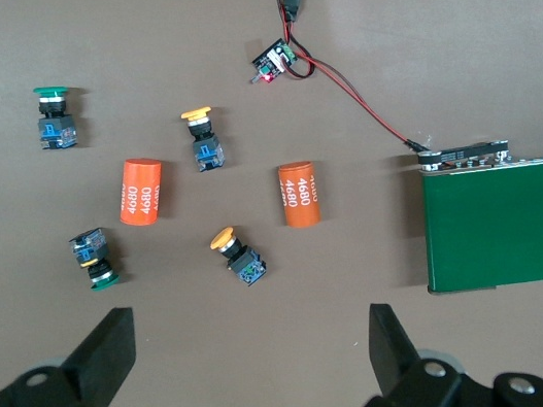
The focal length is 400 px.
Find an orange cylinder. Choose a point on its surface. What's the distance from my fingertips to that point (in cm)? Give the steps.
Where the fingertips would meet: at (254, 315), depth ≈ 16.4 cm
Orange cylinder: at (298, 188), depth ≈ 50.5 cm
Forward = object depth - fingertip depth = 50.5 - 16.4 = 34.1 cm
Right of the fingertips ≈ 3.4 cm
Down from the fingertips ≈ -3.2 cm
Distance = √(forward² + right² + down²) = √(34.1² + 3.4² + (-3.2)²) = 34.4 cm
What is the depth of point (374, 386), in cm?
58.9
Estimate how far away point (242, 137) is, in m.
0.538
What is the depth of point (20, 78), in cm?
52.5
